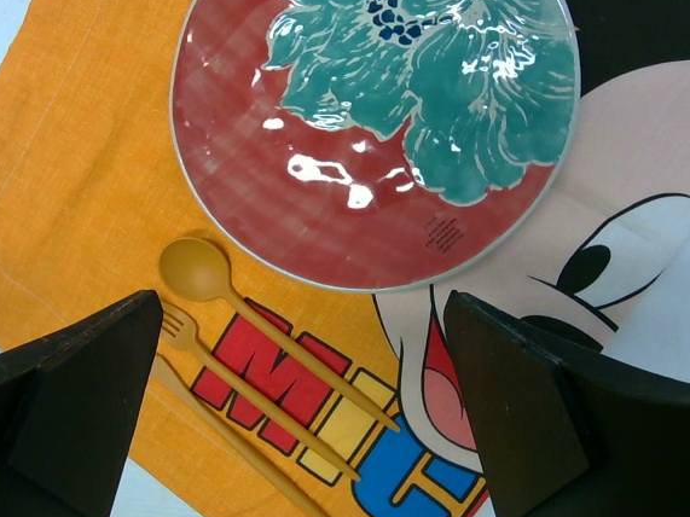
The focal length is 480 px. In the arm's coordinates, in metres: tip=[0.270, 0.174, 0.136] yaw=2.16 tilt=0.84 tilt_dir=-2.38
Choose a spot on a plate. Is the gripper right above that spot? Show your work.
Plate: pixel (377, 98)
Going straight down, the gripper lands at: (343, 267)
Offset right in the image ~ 0.018 m
Offset up in the image ~ 0.094 m
Image right, in the arm's axes = (cos(yaw), sin(yaw)) = (cos(2.16), sin(2.16)) = (-0.556, 0.831)
Image up, in the arm's axes = (-sin(yaw), cos(yaw)) = (-0.831, -0.556)
Move = offset right * image right + offset up * image up = 0.018 * (-0.556, 0.831) + 0.094 * (-0.831, -0.556) = (-0.088, -0.037) m
Target = tip + move = (0.270, 0.174) + (-0.088, -0.037) = (0.182, 0.137) m
Distance to move = sqrt((-0.088)**2 + (-0.037)**2) = 0.095 m
Lined up (within 0.02 m)? 0.095 >= 0.02, so no
